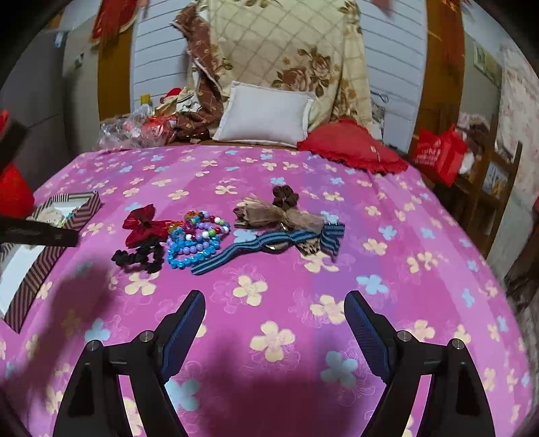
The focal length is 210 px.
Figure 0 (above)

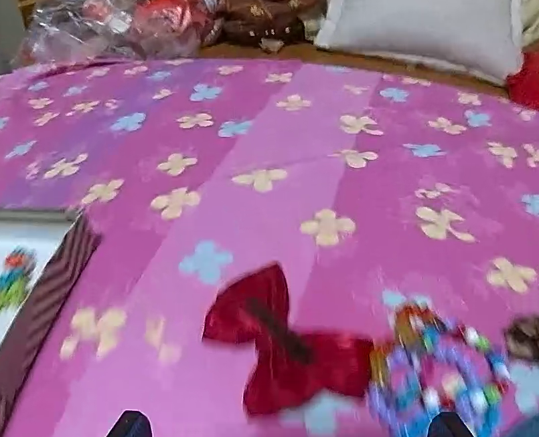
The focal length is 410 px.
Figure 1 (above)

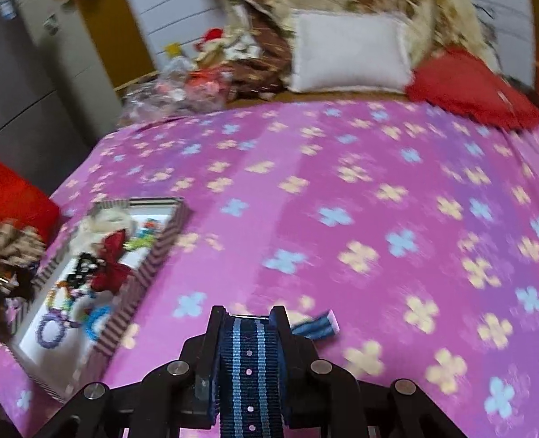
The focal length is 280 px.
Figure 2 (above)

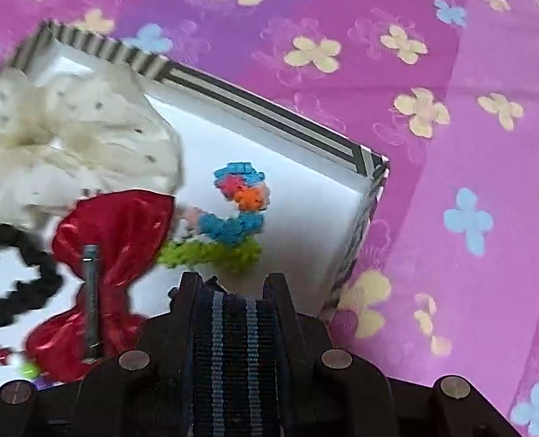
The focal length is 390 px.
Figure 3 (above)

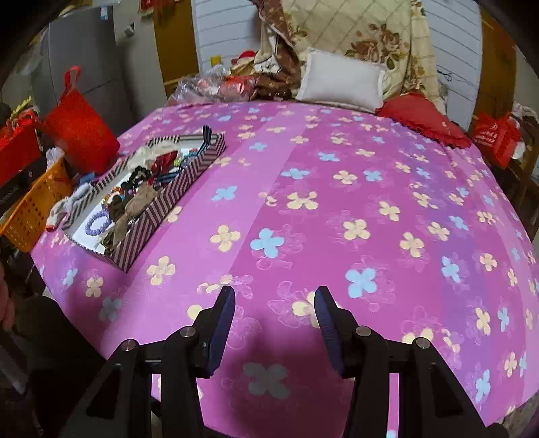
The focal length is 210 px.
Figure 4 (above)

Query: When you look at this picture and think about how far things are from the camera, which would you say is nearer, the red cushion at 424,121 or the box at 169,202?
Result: The box
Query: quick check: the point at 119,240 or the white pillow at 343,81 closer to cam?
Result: The point at 119,240
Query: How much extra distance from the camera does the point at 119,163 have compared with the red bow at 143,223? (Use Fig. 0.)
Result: Approx. 26.6 centimetres
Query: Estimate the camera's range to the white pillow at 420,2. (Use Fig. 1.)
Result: Approx. 70.6 centimetres
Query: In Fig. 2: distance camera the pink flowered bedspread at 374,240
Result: Approx. 31.5 centimetres
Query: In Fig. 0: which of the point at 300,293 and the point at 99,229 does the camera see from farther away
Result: The point at 99,229
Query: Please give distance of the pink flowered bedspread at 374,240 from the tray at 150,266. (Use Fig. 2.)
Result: Approx. 28.4 centimetres
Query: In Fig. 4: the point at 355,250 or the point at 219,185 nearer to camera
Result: The point at 355,250
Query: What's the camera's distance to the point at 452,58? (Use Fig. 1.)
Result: Approx. 70.2 centimetres
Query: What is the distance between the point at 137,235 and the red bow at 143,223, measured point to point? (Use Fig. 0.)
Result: Approx. 2.6 centimetres
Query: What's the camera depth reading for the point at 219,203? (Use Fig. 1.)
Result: Approx. 34.7 centimetres
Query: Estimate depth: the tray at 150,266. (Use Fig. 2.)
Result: Approx. 33.1 centimetres
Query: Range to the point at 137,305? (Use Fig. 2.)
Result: Approx. 30.8 centimetres
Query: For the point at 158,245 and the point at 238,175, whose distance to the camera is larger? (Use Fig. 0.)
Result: The point at 238,175
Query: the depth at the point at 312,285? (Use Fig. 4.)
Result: Approx. 20.8 centimetres
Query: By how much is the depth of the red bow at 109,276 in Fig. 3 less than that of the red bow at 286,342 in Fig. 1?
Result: 5.8 centimetres
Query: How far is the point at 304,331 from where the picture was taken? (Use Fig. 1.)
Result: Approx. 23.4 centimetres
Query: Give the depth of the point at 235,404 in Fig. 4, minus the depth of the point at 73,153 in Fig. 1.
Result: -30.8 centimetres
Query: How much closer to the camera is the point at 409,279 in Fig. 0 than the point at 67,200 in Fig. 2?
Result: 37.0 centimetres
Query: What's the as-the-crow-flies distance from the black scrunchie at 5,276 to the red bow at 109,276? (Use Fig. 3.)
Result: Approx. 7.0 centimetres
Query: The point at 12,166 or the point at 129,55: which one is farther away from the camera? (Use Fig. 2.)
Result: The point at 129,55
